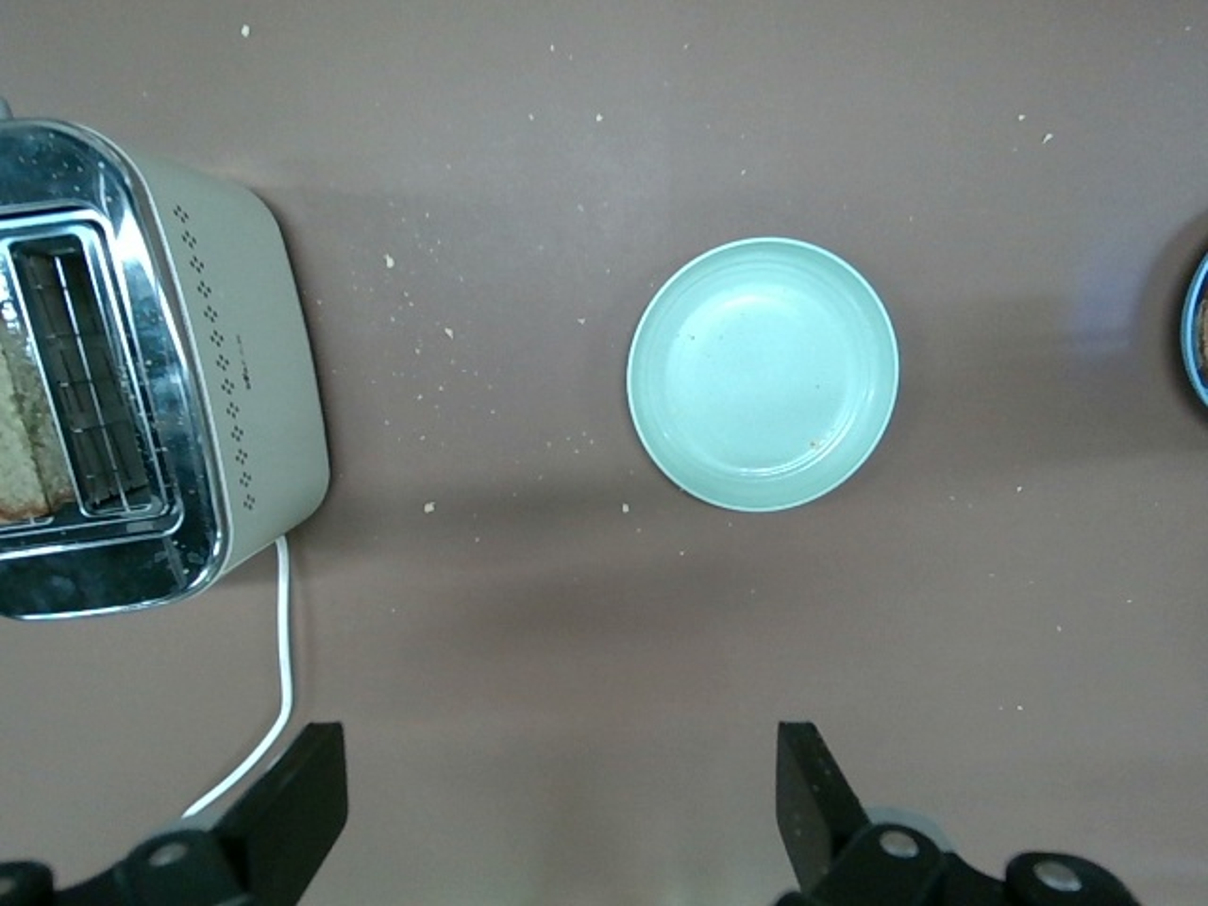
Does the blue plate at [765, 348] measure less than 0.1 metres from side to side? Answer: nope
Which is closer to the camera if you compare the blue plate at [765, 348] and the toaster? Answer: the toaster
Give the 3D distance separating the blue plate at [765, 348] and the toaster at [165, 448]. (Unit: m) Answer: 0.389 metres
